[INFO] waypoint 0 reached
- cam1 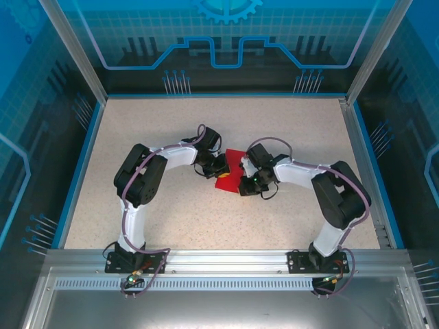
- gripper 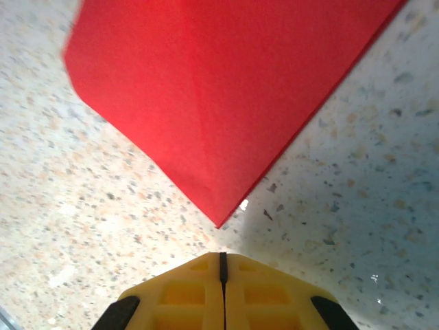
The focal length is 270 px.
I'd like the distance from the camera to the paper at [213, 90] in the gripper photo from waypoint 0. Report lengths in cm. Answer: About 8.9 centimeters.
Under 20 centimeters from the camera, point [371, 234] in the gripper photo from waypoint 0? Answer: Yes.
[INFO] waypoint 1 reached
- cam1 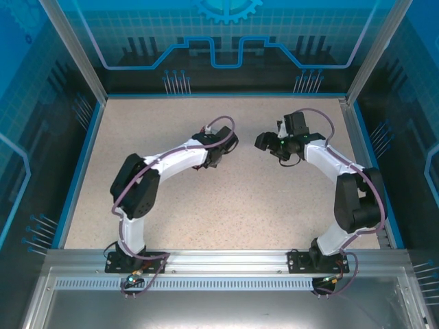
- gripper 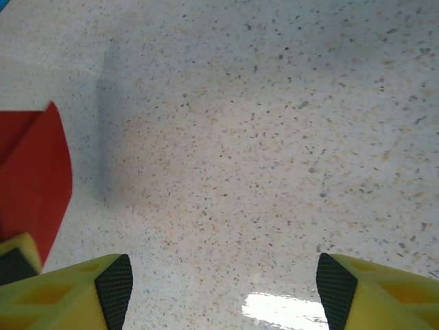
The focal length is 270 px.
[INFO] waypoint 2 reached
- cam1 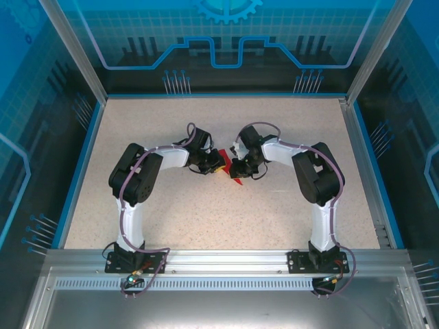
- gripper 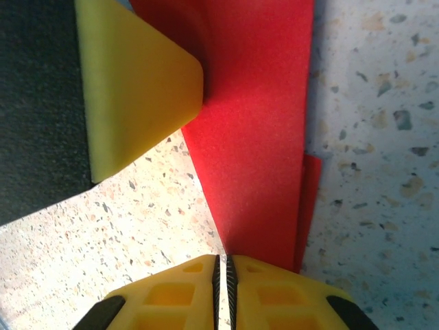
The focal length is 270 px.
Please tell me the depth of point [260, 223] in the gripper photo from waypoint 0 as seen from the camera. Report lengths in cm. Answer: About 9.4 centimeters.
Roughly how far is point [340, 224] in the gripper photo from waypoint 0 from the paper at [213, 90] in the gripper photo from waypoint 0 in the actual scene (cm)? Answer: About 5.8 centimeters.
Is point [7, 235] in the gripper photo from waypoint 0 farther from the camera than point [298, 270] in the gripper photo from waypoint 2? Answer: Yes.
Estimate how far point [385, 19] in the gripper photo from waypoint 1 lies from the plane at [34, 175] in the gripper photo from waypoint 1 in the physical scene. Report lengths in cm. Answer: About 30.0 centimeters.
